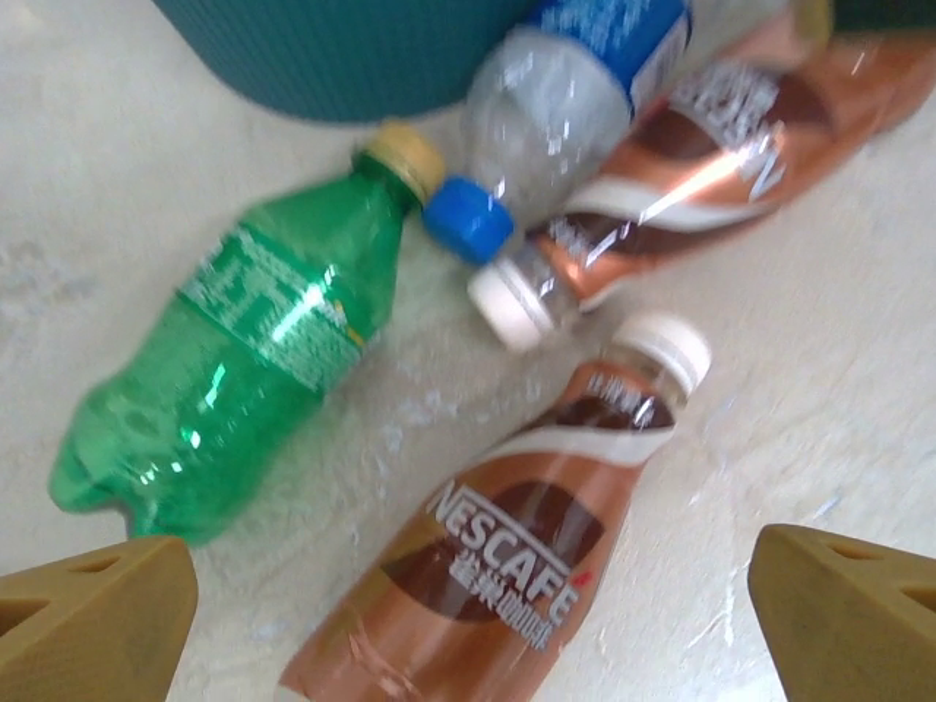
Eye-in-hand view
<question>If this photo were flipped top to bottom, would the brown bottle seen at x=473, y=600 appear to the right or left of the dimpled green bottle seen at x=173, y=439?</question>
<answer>Right.</answer>
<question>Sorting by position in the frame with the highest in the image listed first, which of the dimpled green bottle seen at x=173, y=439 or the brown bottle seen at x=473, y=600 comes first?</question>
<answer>The dimpled green bottle.</answer>
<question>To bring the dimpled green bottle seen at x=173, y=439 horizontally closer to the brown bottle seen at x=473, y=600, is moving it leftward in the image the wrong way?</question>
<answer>Yes.</answer>
